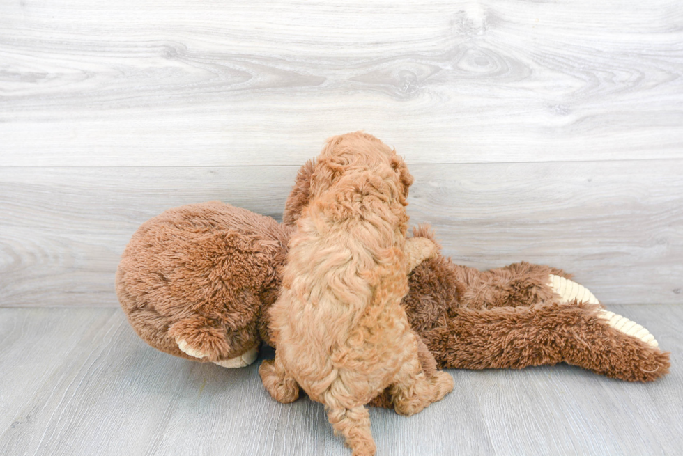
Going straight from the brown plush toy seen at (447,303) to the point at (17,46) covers six hundred six millimetres.
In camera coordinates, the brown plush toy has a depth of six hundred ninety-five millimetres.
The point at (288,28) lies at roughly six hundred ninety-five millimetres from the camera.
